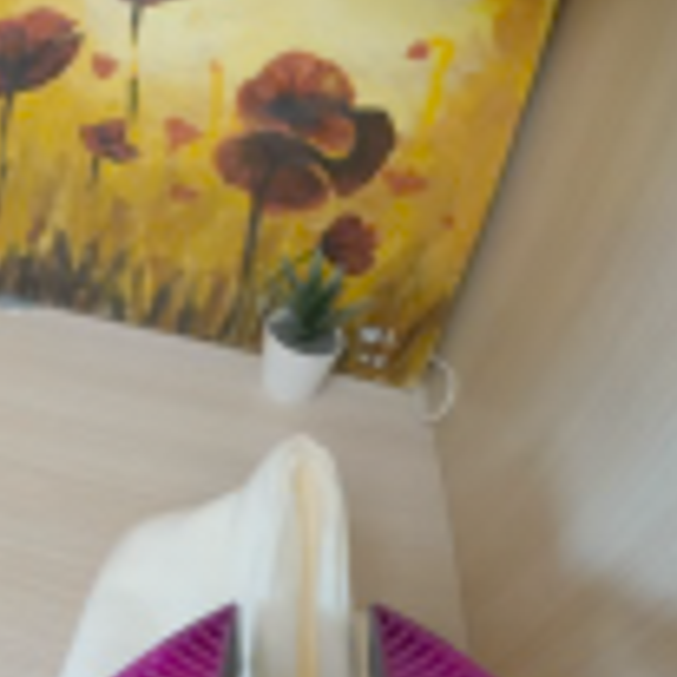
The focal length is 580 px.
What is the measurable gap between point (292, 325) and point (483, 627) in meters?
0.25

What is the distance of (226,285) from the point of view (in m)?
0.44

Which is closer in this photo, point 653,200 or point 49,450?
point 653,200

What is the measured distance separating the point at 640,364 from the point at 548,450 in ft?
0.27

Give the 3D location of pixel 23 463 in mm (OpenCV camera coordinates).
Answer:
(-200, 77, 321)

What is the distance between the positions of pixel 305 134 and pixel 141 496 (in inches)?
10.66

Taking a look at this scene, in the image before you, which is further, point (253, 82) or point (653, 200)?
point (253, 82)

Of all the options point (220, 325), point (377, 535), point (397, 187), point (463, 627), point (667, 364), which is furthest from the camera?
point (220, 325)

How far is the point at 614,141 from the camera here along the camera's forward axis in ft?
0.96

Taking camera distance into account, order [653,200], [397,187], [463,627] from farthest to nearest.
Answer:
[397,187]
[463,627]
[653,200]

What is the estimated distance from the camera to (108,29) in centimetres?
34.6

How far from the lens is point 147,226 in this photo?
414 mm

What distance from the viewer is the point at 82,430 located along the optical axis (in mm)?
358

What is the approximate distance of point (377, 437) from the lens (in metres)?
0.44

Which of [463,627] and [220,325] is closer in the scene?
[463,627]

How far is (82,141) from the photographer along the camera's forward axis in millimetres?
380

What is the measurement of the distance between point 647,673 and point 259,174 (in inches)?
15.19

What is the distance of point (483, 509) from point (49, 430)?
29.5 centimetres

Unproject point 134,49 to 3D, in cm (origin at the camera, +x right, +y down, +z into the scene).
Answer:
(-14.0, -21.0, 35.5)

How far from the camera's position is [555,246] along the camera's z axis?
0.35m

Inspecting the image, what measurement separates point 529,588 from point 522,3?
15.26 inches

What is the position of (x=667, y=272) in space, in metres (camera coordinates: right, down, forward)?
(0.153, -0.033, 0.235)

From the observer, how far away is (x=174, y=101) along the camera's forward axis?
376 mm
